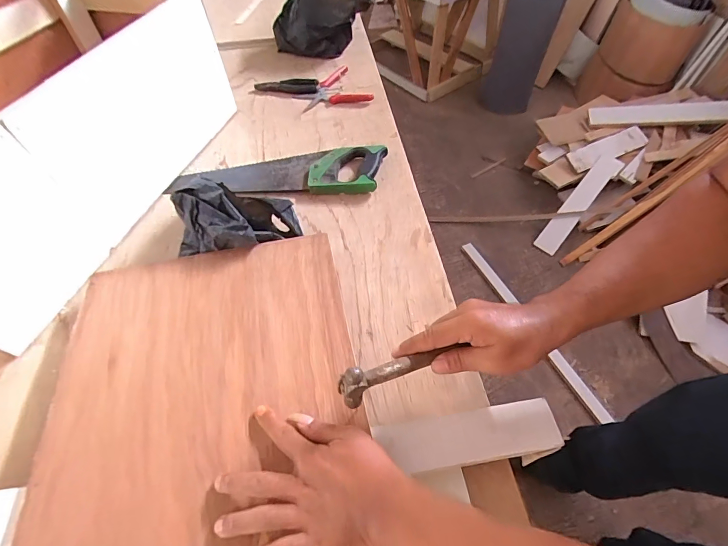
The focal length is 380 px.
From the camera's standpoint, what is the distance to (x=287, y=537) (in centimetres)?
33.3

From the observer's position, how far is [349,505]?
1.078 ft

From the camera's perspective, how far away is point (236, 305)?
50.1cm

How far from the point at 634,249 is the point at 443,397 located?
274 millimetres

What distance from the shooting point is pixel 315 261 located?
559mm

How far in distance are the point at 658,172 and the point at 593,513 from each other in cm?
116.2

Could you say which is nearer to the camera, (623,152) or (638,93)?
(623,152)

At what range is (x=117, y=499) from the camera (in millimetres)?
377

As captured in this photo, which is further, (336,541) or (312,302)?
(312,302)

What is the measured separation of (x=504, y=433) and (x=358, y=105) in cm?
70.6

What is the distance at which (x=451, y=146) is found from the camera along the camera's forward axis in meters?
1.84

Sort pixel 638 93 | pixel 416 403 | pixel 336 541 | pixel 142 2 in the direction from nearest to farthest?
pixel 336 541
pixel 416 403
pixel 142 2
pixel 638 93

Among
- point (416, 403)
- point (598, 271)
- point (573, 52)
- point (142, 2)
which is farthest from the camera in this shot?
point (573, 52)

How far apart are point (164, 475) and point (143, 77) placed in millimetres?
642

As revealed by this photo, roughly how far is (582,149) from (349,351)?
1499 millimetres

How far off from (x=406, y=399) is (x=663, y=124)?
164.2 centimetres

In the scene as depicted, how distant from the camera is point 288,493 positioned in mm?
352

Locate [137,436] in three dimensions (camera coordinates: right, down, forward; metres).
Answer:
(-0.239, 0.173, 0.410)

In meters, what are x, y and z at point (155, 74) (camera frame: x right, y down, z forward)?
(-0.367, -0.352, 0.690)

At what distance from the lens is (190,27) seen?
2.138 ft

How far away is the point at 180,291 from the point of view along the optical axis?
0.52 m

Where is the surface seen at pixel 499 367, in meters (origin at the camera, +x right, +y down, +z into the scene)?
(0.131, 0.092, 0.364)

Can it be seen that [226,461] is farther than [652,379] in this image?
No
